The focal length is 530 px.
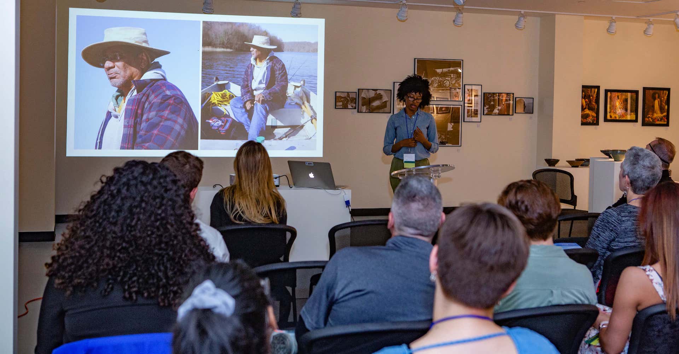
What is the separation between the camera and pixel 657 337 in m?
1.60

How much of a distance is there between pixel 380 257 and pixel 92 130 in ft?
14.8

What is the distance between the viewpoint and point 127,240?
4.39 feet

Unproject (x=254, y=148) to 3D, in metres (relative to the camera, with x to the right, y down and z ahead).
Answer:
(-0.50, -0.17, 3.11)

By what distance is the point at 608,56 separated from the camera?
27.0 feet

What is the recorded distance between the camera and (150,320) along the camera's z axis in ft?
4.54

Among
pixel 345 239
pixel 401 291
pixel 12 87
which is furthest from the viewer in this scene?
pixel 345 239

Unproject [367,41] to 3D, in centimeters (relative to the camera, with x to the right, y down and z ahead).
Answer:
(40, -193, 748)

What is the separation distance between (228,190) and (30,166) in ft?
12.4

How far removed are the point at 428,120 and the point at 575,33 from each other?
3815 mm

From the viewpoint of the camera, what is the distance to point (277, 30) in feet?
18.2

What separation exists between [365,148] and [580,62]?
3.45 metres

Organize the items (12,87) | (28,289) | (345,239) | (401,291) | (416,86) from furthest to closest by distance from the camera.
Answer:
(416,86) > (28,289) > (345,239) > (12,87) > (401,291)

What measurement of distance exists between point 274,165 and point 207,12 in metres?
2.18

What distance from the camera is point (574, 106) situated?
25.8 ft

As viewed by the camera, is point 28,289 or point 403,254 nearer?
point 403,254

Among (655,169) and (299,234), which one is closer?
(655,169)

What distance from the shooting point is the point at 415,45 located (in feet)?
25.0

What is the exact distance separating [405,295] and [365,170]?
6.22 metres

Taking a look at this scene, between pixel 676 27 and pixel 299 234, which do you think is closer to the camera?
pixel 299 234

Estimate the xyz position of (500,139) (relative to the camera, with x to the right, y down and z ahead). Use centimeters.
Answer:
(248, -57, 807)

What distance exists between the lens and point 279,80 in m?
5.57

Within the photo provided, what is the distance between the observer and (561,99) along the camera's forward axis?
306 inches
